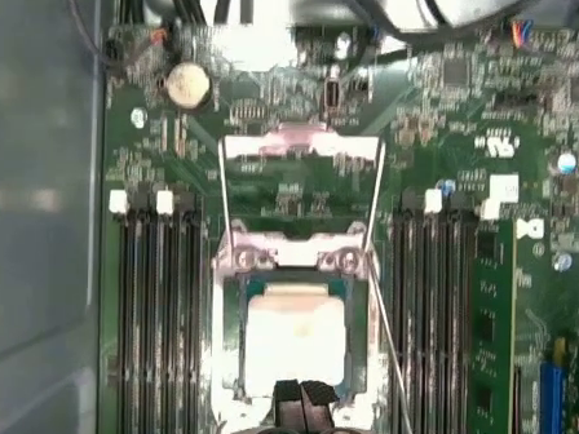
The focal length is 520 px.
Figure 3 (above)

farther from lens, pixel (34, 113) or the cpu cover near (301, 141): the cpu cover near (301, 141)
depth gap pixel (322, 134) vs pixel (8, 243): 0.069 m
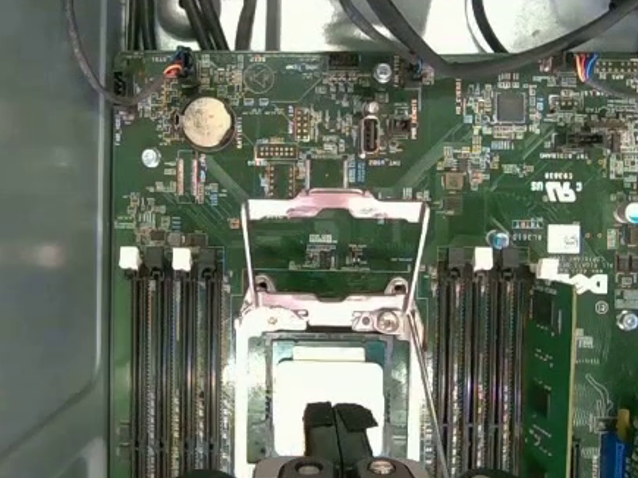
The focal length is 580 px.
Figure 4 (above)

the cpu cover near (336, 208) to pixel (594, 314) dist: 0.113 m
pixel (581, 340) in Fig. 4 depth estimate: 0.241 m
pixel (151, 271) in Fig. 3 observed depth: 0.231 m
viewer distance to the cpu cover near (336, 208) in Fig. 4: 0.235 m
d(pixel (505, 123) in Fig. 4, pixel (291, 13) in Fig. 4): 0.101 m
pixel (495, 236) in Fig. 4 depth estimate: 0.232 m
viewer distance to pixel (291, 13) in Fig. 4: 0.246 m
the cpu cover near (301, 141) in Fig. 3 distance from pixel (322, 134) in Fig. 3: 0.010 m
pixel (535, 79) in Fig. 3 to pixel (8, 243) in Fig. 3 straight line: 0.228 m
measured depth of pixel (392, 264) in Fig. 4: 0.239 m
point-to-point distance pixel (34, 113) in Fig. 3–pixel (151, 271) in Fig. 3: 0.088 m
